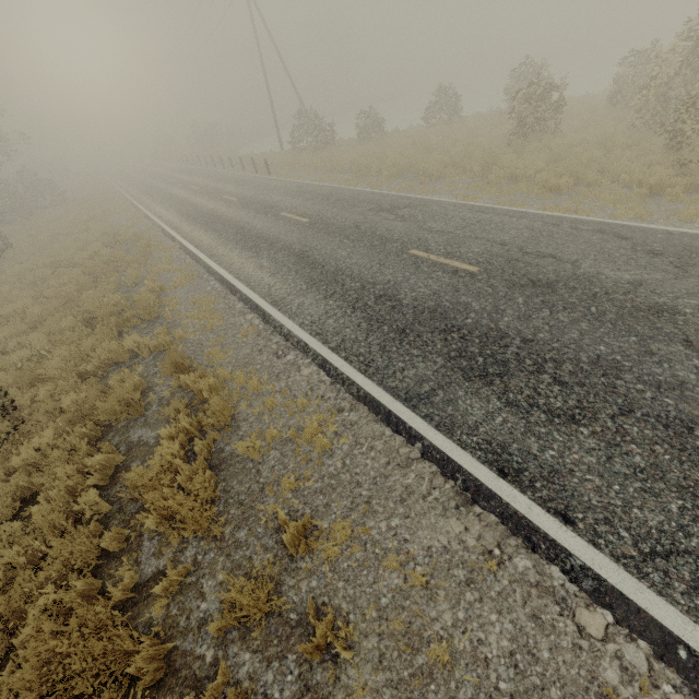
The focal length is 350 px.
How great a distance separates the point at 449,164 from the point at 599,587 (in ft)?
51.9

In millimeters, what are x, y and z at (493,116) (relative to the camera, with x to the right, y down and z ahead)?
(9105, -14782, 22156)

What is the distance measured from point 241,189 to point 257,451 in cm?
1873

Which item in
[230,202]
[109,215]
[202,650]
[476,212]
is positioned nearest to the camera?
[202,650]

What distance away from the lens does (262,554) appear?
12.7ft

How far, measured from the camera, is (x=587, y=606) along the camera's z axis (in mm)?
2953

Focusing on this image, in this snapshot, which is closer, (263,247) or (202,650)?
(202,650)

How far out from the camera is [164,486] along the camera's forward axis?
4.55m

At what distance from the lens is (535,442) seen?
13.3 feet

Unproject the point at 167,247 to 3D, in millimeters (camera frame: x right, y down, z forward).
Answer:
(-7252, -4072, 13938)

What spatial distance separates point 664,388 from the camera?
13.7 feet

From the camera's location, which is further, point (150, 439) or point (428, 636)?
point (150, 439)

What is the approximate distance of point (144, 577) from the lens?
400cm

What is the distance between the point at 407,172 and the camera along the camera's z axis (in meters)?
16.4

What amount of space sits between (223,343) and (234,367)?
1041 mm

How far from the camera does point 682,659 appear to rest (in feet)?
8.46

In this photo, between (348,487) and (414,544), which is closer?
(414,544)

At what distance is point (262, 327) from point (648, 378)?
660 cm

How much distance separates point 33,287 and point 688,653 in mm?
18824

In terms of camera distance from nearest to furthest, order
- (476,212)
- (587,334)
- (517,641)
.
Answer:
(517,641) < (587,334) < (476,212)

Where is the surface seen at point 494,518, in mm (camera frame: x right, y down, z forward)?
(1508, 1759, 3643)

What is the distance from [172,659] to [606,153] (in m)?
17.0
